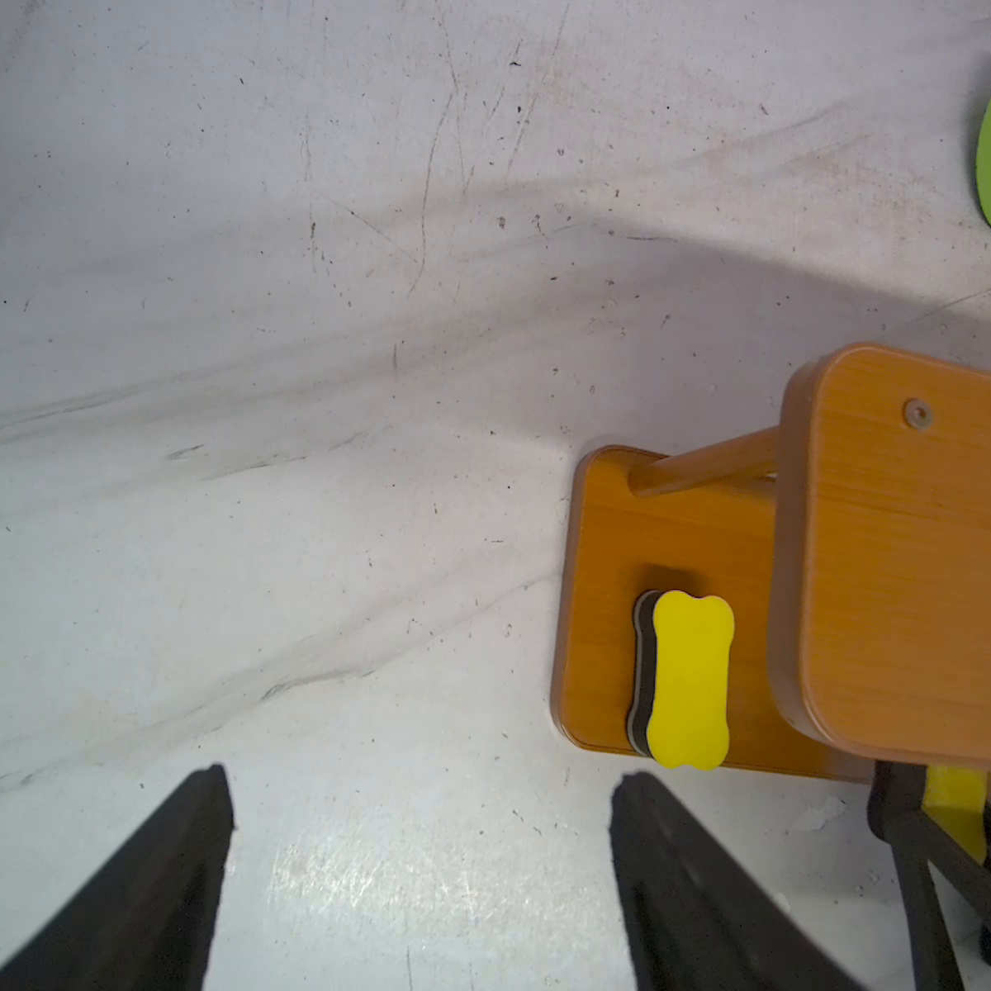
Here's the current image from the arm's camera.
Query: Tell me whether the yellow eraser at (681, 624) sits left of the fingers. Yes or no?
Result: No.
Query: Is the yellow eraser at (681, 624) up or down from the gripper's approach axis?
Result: Down.
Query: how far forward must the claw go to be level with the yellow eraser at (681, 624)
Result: Around 5.3 inches.
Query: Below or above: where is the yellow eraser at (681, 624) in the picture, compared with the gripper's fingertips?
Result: Above.
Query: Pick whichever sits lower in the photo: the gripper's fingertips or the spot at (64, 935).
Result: The spot at (64, 935).
